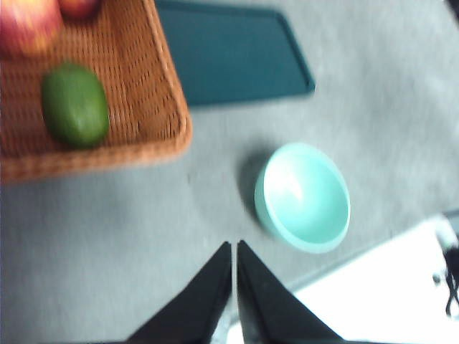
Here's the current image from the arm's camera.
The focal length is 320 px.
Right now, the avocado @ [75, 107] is 21 cm from the gripper tips.
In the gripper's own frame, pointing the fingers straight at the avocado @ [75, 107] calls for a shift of 13 cm to the left and 3 cm up.
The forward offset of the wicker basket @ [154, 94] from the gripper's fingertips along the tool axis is 23 cm.
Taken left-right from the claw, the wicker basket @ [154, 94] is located 8 cm to the left.
